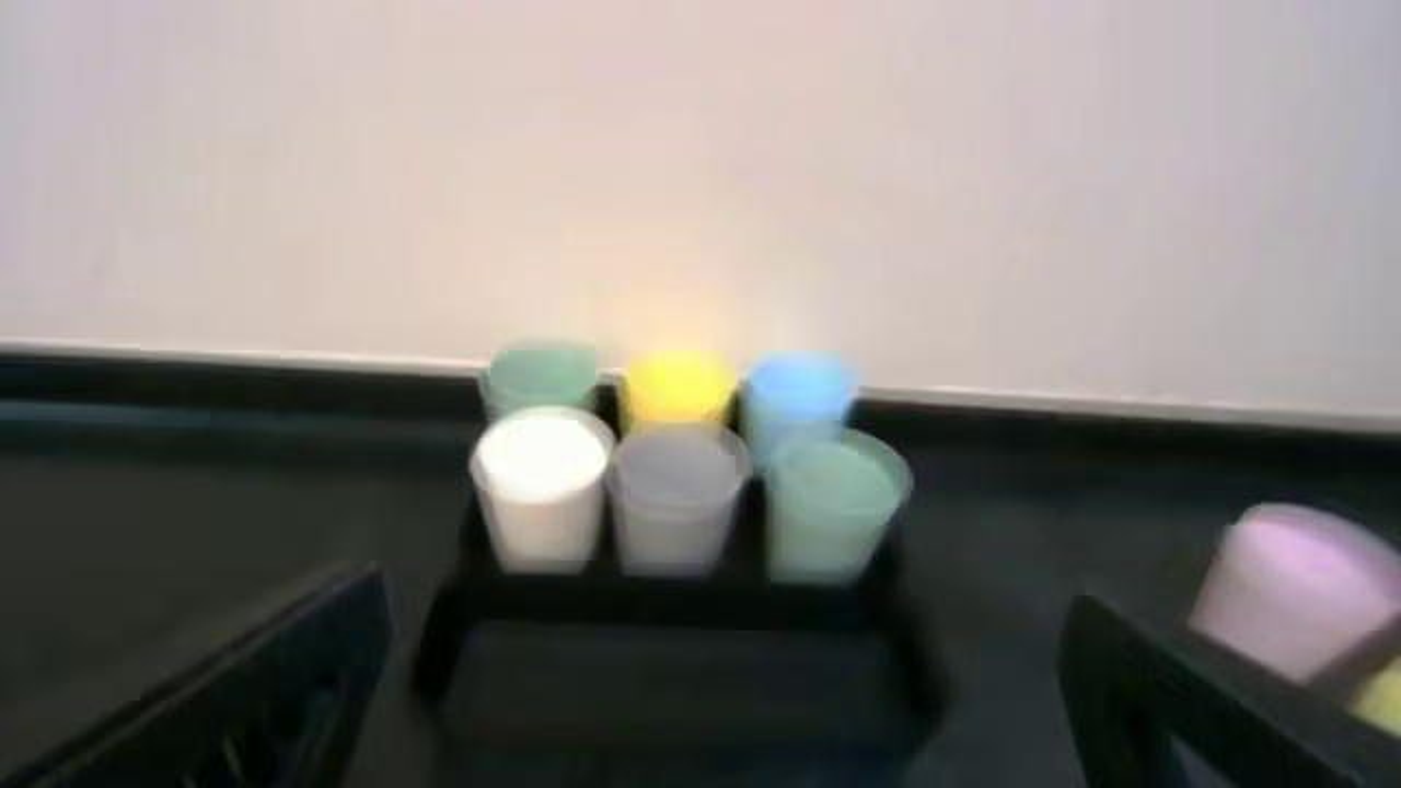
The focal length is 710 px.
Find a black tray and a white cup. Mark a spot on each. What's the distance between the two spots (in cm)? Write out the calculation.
Black tray: at (727, 659), depth ≈ 41.8 cm
White cup: at (541, 452), depth ≈ 43.1 cm
Gap across the image ≈ 16.6 cm
Depth gap = 43.1 - 41.8 = 1.3 cm
Distance = √(gap across the image² + depth gap²) = √(16.6² + 1.3²) = 16.7 cm
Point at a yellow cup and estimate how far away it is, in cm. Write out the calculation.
Location: (679, 386)
Edges: (627, 391), (736, 384)
Size in the image = √((736 - 627)² + (391 - 384)²) = 109 px
Physical size ≈ 8.1 cm
Distance = focal length × physical size / size in the image = 710 × 8.1 / 109 = 52.8 cm
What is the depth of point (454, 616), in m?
0.405
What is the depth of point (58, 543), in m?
0.428
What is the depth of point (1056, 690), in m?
0.433
